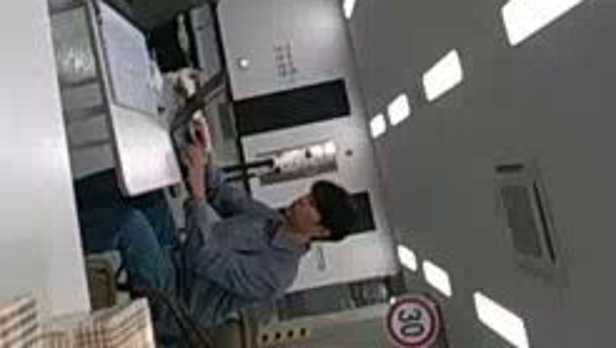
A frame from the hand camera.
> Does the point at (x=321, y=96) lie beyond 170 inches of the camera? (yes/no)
yes
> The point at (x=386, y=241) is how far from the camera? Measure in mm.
Roughly 8159 millimeters from the viewpoint.
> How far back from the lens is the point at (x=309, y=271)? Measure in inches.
The point at (x=309, y=271) sits about 320.4 inches away.
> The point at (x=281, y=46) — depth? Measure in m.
7.542 meters or so.
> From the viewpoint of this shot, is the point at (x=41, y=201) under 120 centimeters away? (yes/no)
yes
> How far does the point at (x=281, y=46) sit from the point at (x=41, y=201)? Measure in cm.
About 725.2 centimeters, straight-line.
